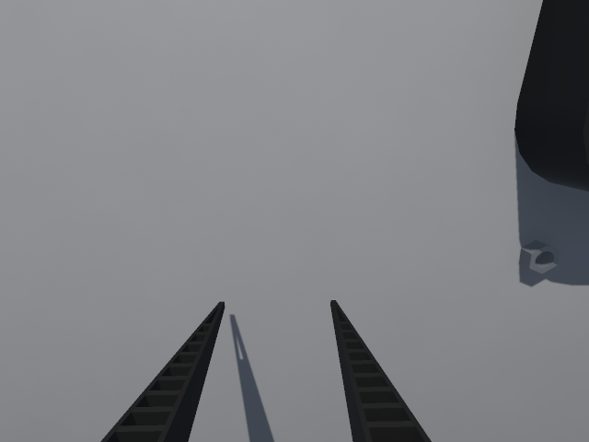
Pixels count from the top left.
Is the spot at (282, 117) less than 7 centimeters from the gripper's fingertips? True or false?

false

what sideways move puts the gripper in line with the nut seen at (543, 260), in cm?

Something like 16.0 centimeters right.

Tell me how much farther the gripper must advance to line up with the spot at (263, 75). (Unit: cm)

Close to 1.5 centimeters.

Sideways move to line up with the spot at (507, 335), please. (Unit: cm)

Roughly 15.4 centimeters right.

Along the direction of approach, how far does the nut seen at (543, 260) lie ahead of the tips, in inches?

Something like 0.3 inches.

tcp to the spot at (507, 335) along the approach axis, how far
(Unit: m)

Roughly 0.009 meters ahead of the tips.

